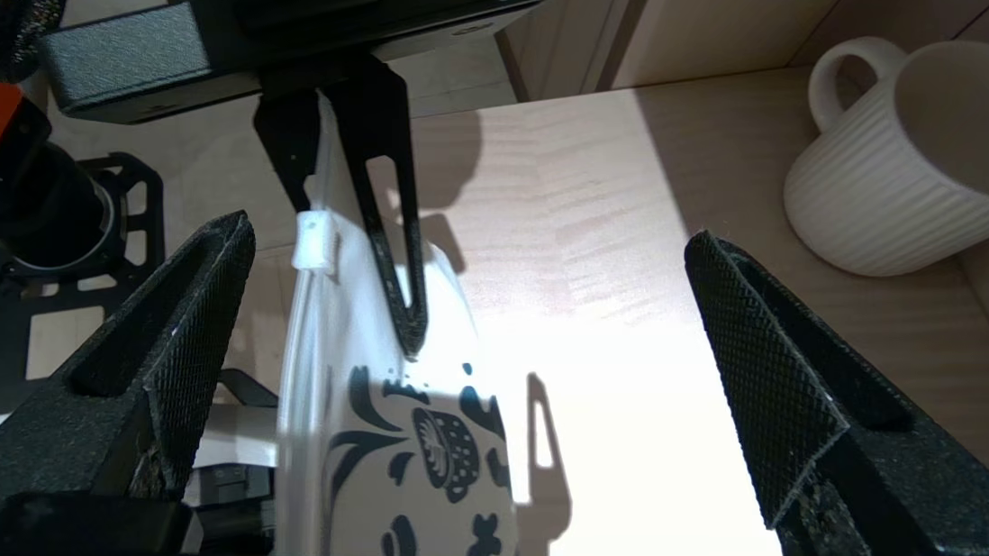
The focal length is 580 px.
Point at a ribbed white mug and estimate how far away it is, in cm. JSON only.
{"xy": [898, 175], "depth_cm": 27.4}
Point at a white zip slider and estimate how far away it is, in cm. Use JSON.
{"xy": [314, 241], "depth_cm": 12.4}
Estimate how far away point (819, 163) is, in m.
0.321
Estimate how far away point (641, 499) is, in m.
0.293
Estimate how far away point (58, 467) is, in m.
0.063
